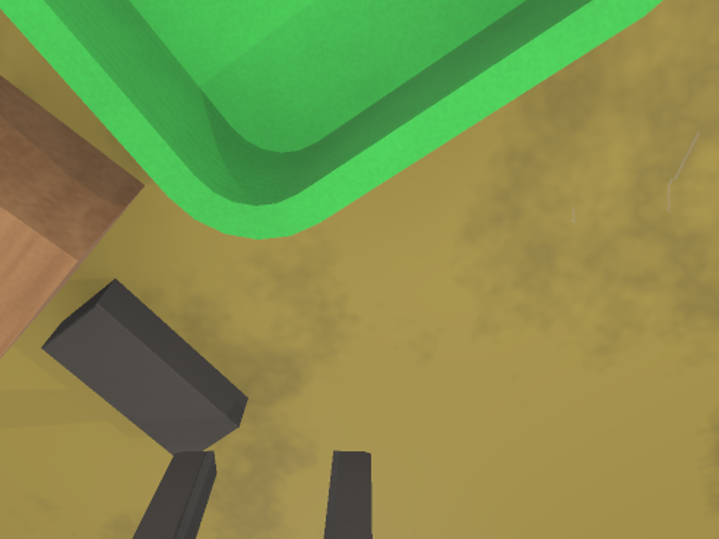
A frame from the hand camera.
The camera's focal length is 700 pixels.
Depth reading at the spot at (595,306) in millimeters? Somewhere near 167 mm.
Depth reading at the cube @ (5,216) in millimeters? Somewhere near 119 mm.
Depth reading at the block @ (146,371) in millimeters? Somewhere near 164 mm.
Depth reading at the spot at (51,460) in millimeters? Somewhere near 194 mm.
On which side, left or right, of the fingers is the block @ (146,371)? Hmm, left.
